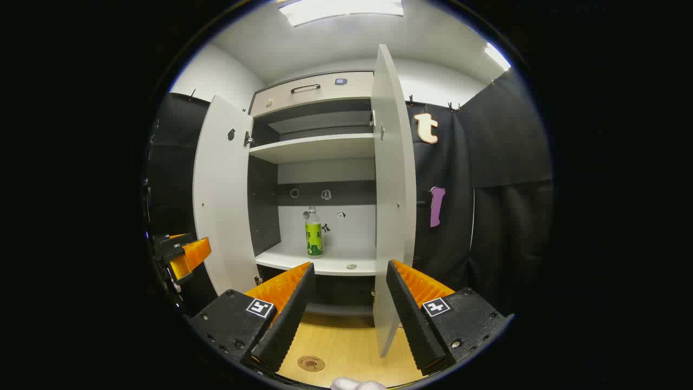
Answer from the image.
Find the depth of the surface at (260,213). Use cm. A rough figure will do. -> About 63 cm
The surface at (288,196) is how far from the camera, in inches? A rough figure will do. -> About 30 in
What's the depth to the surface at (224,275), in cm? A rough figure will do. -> About 35 cm
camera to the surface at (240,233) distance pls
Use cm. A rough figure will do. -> About 49 cm
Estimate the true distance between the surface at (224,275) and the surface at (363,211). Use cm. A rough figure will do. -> About 64 cm
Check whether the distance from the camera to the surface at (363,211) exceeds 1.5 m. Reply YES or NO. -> NO
